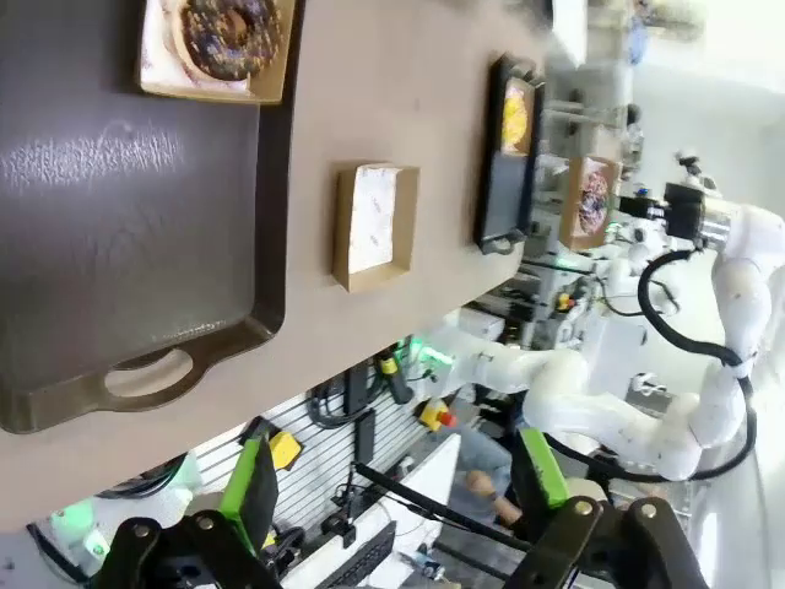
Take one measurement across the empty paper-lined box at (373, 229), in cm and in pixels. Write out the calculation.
Physical span ≈ 15.2 cm
Edges: (369, 288), (378, 163)
Span in the image = sqrt((378 - 369)^2 + (288 - 163)^2) = 125 px
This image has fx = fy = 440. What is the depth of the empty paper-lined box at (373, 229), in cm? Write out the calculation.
Depth = focal length * physical span / span in the image = 440 * 15.2 / 125 = 53.5 cm
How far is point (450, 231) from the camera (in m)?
0.73
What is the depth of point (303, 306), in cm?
48.3
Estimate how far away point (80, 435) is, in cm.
29.0
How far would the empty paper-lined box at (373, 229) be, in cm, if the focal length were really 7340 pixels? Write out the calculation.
Depth = focal length * physical span / span in the image = 7340 * 15.2 / 125 = 892.5 cm
